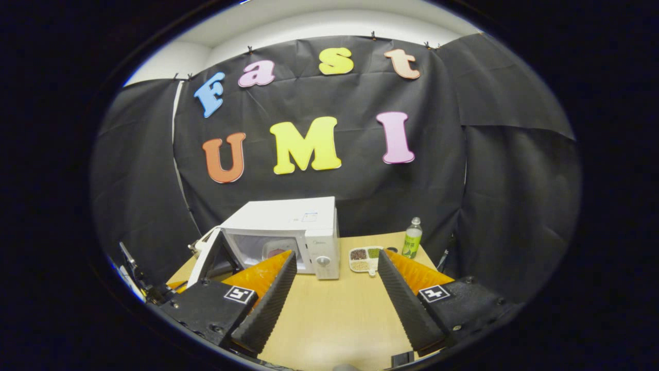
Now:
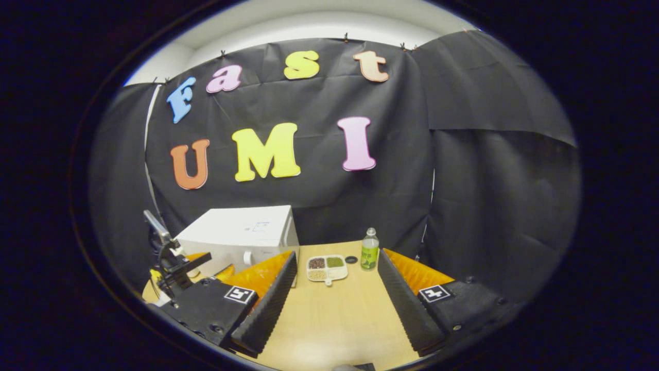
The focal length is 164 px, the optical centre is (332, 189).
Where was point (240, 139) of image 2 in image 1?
[278, 132]
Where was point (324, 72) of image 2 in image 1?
[358, 69]
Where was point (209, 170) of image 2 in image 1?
[246, 163]
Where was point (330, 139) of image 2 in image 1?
[370, 133]
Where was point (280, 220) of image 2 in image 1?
[329, 211]
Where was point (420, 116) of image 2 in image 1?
[451, 112]
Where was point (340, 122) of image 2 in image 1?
[378, 117]
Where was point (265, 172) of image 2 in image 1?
[305, 165]
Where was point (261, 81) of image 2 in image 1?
[297, 76]
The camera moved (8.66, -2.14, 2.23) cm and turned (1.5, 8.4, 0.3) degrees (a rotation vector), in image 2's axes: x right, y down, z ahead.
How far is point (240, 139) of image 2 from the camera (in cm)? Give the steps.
In image 1: (278, 132)
Lens distortion: too large to triangulate
Estimated depth ≈ 72.5 cm
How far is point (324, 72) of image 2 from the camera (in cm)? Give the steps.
In image 1: (358, 69)
Lens distortion: too large to triangulate
Estimated depth ≈ 69.1 cm
